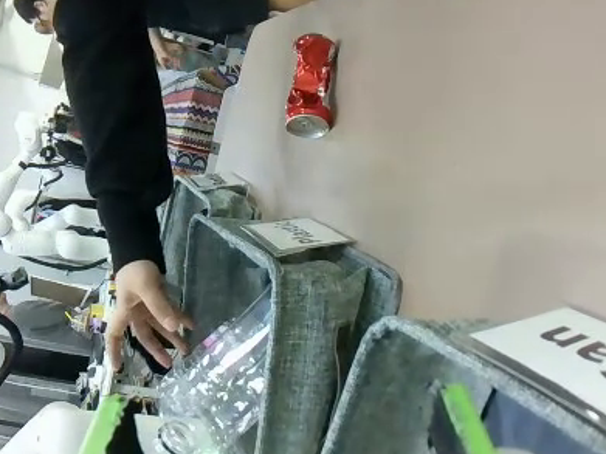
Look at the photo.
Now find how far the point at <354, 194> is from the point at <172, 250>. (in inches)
22.4 inches
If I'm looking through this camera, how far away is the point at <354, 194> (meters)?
0.568 meters
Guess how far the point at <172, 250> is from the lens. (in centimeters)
104.4 centimeters
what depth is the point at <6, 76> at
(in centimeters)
490.8 centimeters
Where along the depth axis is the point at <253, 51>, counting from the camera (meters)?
1.021 meters
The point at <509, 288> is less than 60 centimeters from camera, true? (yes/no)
Yes
